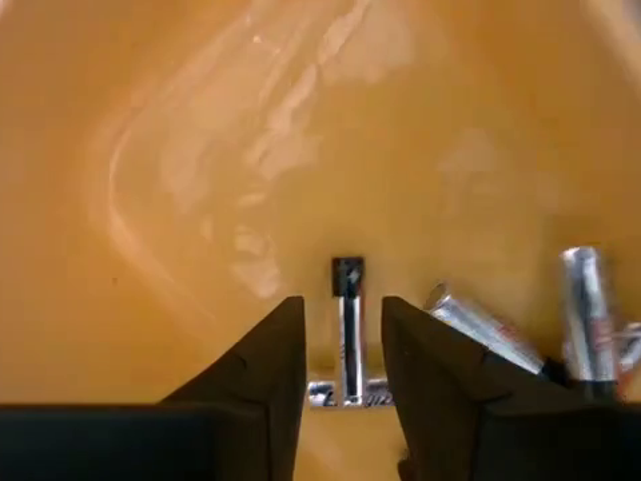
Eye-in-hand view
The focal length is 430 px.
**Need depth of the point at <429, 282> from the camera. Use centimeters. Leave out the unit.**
13.4

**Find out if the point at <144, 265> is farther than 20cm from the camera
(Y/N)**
N.

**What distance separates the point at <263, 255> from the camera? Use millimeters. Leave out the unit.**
134

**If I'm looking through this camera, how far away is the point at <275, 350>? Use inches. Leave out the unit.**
3.0

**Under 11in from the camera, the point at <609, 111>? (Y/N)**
Y.

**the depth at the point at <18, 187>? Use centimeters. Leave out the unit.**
12.8

